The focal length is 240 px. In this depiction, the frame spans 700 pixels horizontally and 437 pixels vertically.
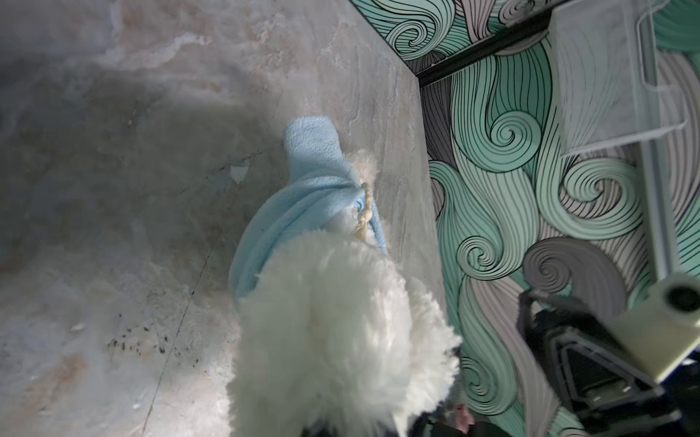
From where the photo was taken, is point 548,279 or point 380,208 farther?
point 548,279

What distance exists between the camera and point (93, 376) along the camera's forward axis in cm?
14.2

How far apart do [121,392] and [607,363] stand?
0.349 m

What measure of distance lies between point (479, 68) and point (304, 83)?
58.3cm

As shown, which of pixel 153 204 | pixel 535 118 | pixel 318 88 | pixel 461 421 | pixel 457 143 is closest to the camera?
pixel 153 204

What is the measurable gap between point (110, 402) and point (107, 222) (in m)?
0.102

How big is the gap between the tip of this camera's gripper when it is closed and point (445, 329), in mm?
45

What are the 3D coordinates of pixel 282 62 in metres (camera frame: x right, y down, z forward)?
(-0.073, -0.178, 0.287)

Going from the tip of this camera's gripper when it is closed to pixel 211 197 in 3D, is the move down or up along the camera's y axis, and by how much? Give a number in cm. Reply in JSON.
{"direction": "up", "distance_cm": 7.2}

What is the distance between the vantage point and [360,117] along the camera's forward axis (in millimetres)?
413

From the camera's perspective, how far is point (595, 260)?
21.62 inches

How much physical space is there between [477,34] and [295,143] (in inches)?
27.06

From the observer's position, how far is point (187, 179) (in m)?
0.193

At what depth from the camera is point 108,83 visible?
16.2 centimetres

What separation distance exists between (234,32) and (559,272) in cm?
76.6

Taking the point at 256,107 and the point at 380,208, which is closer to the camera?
the point at 256,107

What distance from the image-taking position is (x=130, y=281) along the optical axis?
16.0 cm

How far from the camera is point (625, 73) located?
455 millimetres

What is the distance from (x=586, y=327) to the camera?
20.6 centimetres

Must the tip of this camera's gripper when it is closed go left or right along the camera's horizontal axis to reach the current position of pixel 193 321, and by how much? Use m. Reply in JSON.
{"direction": "left", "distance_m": 0.114}

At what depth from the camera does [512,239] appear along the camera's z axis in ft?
2.094

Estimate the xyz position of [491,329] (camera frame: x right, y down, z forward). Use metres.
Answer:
(0.405, 0.270, 0.676)

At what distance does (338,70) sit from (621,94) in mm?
532

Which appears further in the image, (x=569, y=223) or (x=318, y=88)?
(x=569, y=223)

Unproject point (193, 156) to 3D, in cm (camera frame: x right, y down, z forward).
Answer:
(-12.2, -5.2, 19.9)

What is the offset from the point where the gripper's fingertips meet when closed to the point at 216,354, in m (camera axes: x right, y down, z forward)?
(-0.101, 0.045, 0.101)

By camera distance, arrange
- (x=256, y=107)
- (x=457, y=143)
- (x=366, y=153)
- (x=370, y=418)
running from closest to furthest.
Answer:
(x=370, y=418), (x=256, y=107), (x=366, y=153), (x=457, y=143)
